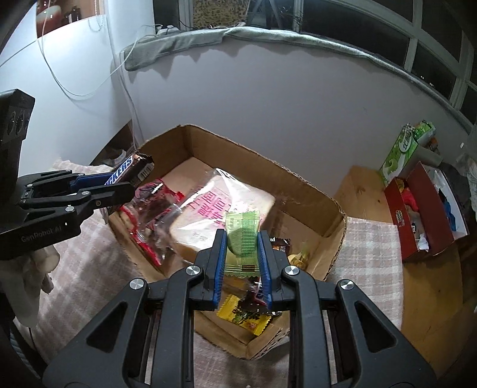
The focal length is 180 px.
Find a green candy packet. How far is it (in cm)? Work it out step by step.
Location: (241, 225)
Edges: (242, 212), (242, 277)
Size in the image = 277 − 212 = 65 px
Physical size ≈ 4.5 cm
Distance = focal length × physical size / size in the image = 180 × 4.5 / 65 = 12.5 cm
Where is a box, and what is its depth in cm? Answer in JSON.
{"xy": [307, 217], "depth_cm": 20.5}
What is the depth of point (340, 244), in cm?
13.6
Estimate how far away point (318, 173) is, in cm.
71.4
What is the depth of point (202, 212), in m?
0.171
